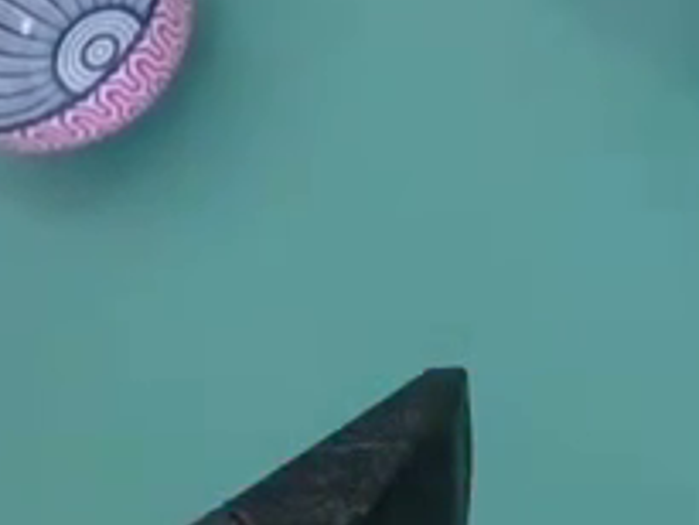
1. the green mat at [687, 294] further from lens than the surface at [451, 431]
yes
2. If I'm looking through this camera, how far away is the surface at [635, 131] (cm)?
It's roughly 41.3 centimeters from the lens.
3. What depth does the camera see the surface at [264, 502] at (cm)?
The camera is 7.8 centimeters from the surface at [264, 502].
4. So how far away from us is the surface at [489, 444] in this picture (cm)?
The surface at [489, 444] sits about 39.5 centimeters away.
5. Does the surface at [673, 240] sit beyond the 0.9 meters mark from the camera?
no
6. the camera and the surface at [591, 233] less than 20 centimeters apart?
no
